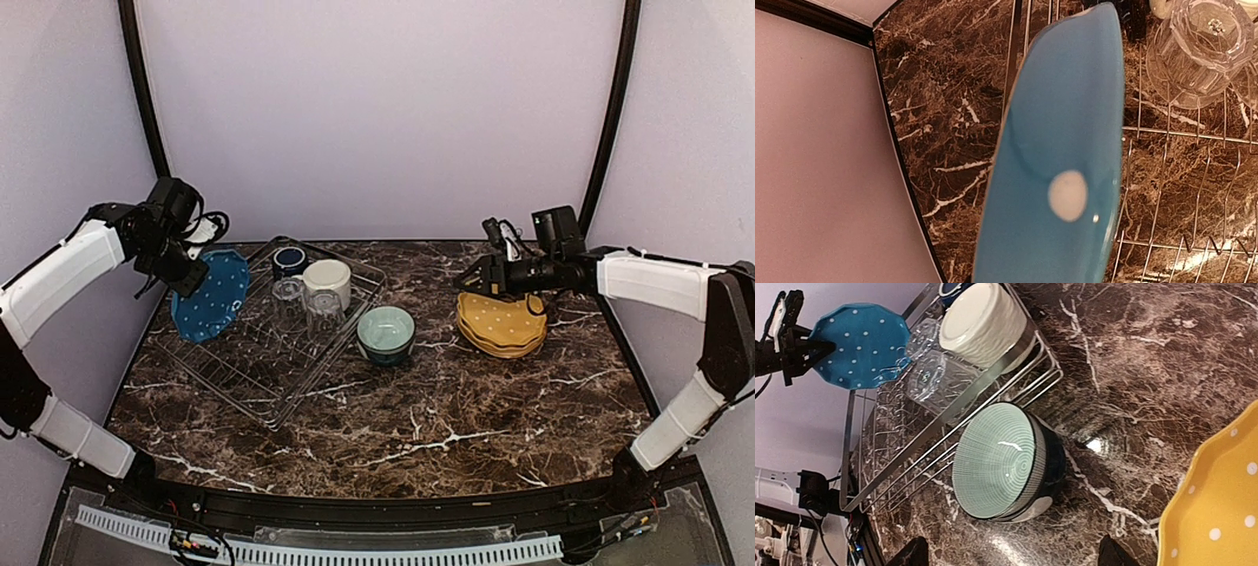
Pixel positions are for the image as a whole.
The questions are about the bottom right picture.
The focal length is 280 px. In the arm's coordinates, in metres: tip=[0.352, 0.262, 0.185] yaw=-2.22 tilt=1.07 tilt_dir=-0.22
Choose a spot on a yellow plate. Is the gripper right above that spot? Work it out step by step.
Yellow plate: at (1231, 518)
Going straight down, the gripper lands at: (1135, 541)
Gap right in the image ≈ 0.083 m
Gap up in the image ≈ 0.005 m
Image right, in the arm's axes = (cos(yaw), sin(yaw)) = (cos(-2.22), sin(-2.22)) = (-0.605, -0.797)
Image up, in the arm's axes = (-sin(yaw), cos(yaw)) = (0.797, -0.605)
Move = gap right × image right + gap up × image up = 0.083 × (-0.605, -0.797) + 0.005 × (0.797, -0.605) = (-0.046, -0.069) m
Goal = tip + move = (0.352, 0.262) + (-0.046, -0.069) = (0.306, 0.193) m
Distance to move = √((-0.046)² + (-0.069)²) = 0.083 m
Lined up (within 0.02 m)? 0.083 ≥ 0.02, so no
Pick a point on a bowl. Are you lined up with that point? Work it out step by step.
Bowl: at (1004, 464)
Going straight down, the gripper lands at: (1135, 541)
Gap right in the image ≈ -0.119 m
Gap up in the image ≈ 0.089 m
Image right, in the arm's axes = (cos(yaw), sin(yaw)) = (cos(-2.22), sin(-2.22)) = (-0.605, -0.797)
Image up, in the arm's axes = (-sin(yaw), cos(yaw)) = (0.797, -0.605)
Move = gap right × image right + gap up × image up = -0.119 × (-0.605, -0.797) + 0.089 × (0.797, -0.605) = (0.143, 0.041) m
Goal = tip + move = (0.352, 0.262) + (0.143, 0.041) = (0.495, 0.303) m
Distance to move = √(0.143² + 0.041²) = 0.149 m
Lined up (within 0.02 m)? 0.149 ≥ 0.02, so no
